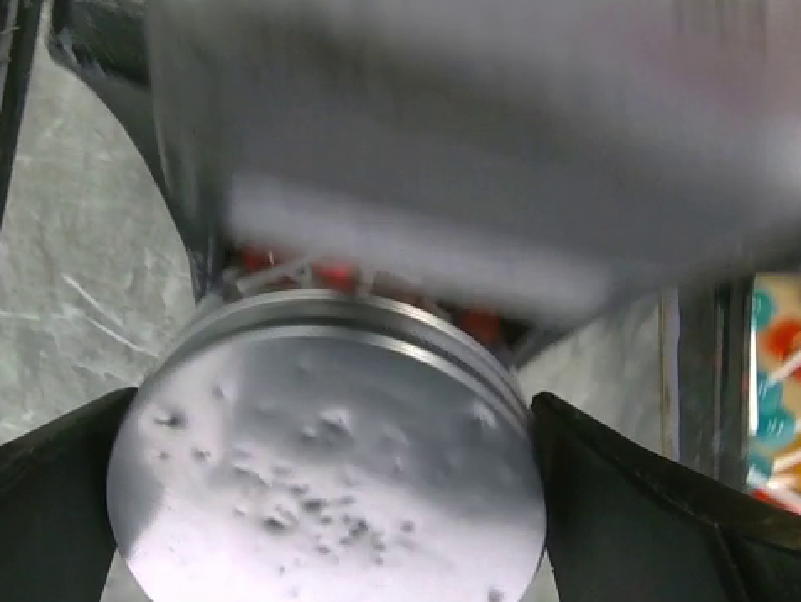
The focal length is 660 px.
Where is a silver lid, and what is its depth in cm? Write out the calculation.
Position in the image: (326, 505)
Endpoints: (112, 467), (543, 511)
Size in the image = √((543 - 112)² + (511 - 467)²) = 433 px
True size ≈ 7.9 cm
Distance from the camera = focal length × true size / size in the image = 660 × 7.9 / 433 = 12.0 cm
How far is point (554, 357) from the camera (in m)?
0.218
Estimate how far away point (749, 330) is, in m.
0.154
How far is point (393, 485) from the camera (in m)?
0.118
